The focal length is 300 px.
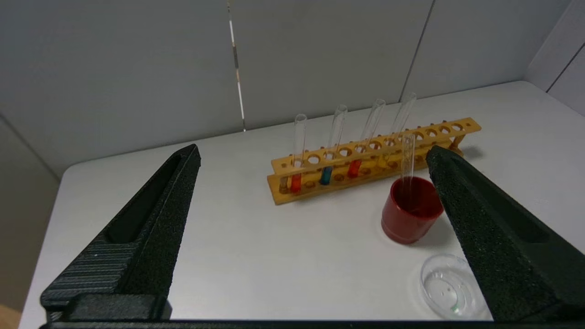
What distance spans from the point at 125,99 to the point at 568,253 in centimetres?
62.6

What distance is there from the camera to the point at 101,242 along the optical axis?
0.07m

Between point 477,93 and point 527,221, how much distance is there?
0.81 metres

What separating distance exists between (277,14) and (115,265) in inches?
21.51

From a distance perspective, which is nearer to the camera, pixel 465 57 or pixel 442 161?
pixel 442 161

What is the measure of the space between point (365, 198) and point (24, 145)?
25.43 inches

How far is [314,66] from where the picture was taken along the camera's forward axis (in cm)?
63.1

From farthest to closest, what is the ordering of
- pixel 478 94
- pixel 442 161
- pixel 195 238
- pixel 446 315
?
pixel 478 94
pixel 195 238
pixel 446 315
pixel 442 161

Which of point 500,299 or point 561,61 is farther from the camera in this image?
point 561,61

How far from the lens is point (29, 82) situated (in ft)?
1.55

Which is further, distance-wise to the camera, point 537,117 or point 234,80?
point 537,117

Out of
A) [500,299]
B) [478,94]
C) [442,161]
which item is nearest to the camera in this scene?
[500,299]

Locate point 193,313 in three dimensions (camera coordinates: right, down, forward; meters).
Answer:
(-0.136, 0.213, 0.414)

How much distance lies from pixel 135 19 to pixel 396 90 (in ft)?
1.93

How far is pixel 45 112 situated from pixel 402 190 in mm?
629

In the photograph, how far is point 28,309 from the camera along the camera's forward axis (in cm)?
41.9

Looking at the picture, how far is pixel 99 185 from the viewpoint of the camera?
562 mm

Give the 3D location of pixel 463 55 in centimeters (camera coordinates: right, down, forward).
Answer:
(42.9, -26.3, 72.3)

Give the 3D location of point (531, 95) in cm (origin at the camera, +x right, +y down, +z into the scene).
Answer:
(61.8, -17.1, 74.6)

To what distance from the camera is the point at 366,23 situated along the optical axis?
0.59 meters

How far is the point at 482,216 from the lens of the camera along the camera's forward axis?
8.8cm

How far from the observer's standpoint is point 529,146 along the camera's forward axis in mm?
625

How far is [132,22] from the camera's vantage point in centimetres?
46.1
